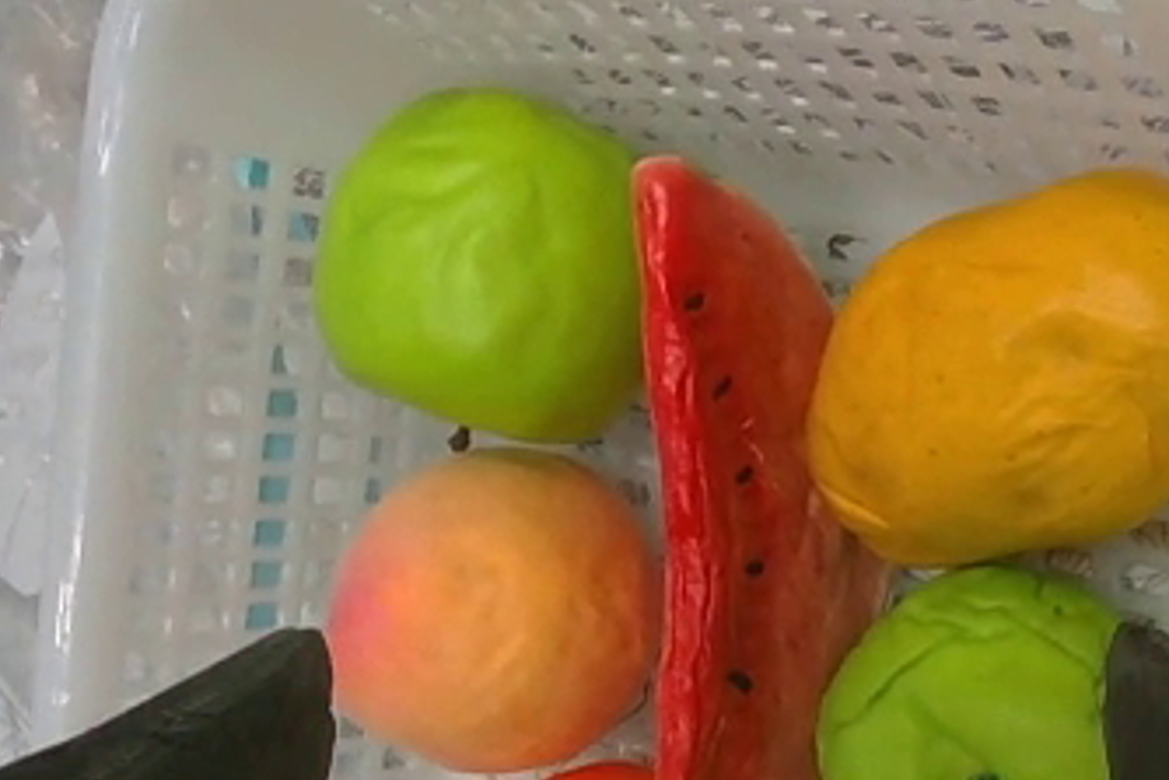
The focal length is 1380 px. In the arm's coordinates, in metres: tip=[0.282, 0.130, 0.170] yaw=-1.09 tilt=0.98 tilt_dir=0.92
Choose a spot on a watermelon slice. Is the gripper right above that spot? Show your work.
Watermelon slice: at (771, 589)
Going straight down, the gripper lands at: (1083, 574)
Offset right in the image ≈ -0.058 m
Offset up in the image ≈ -0.005 m
Image right, in the arm's axes = (cos(yaw), sin(yaw)) = (cos(-1.09), sin(-1.09)) = (0.462, -0.887)
Image up, in the arm's axes = (-sin(yaw), cos(yaw)) = (0.887, 0.462)
Move = offset right × image right + offset up × image up = -0.058 × (0.462, -0.887) + (-0.005) × (0.887, 0.462) = (-0.031, 0.049) m
Target = tip + move = (0.282, 0.130) + (-0.031, 0.049) = (0.251, 0.179) m
Length of the move = √((-0.031)² + 0.049²) = 0.058 m
Lined up (within 0.02 m)? 0.058 ≥ 0.02, so no
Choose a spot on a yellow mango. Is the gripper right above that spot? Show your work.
Yellow mango: at (1044, 362)
Going straight down, the gripper lands at: (1083, 574)
Offset right in the image ≈ 0.002 m
Offset up in the image ≈ 0.037 m
Image right, in the arm's axes = (cos(yaw), sin(yaw)) = (cos(-1.09), sin(-1.09)) = (0.462, -0.887)
Image up, in the arm's axes = (-sin(yaw), cos(yaw)) = (0.887, 0.462)
Move = offset right × image right + offset up × image up = 0.002 × (0.462, -0.887) + 0.037 × (0.887, 0.462) = (0.034, 0.015) m
Target = tip + move = (0.282, 0.130) + (0.034, 0.015) = (0.316, 0.145) m
Length of the move = √(0.034² + 0.015²) = 0.037 m
Lined up (within 0.02 m)? 0.037 ≥ 0.02, so no
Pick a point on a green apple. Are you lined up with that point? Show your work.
Green apple: at (474, 257)
Going straight down, the gripper lands at: (1083, 574)
Offset right in the image ≈ -0.108 m
Offset up in the image ≈ 0.061 m
Image right, in the arm's axes = (cos(yaw), sin(yaw)) = (cos(-1.09), sin(-1.09)) = (0.462, -0.887)
Image up, in the arm's axes = (-sin(yaw), cos(yaw)) = (0.887, 0.462)
Move = offset right × image right + offset up × image up = -0.108 × (0.462, -0.887) + 0.061 × (0.887, 0.462) = (0.004, 0.124) m
Target = tip + move = (0.282, 0.130) + (0.004, 0.124) = (0.286, 0.254) m
Length of the move = √(0.004² + 0.124²) = 0.124 m
Lined up (within 0.02 m)? 0.124 ≥ 0.02, so no
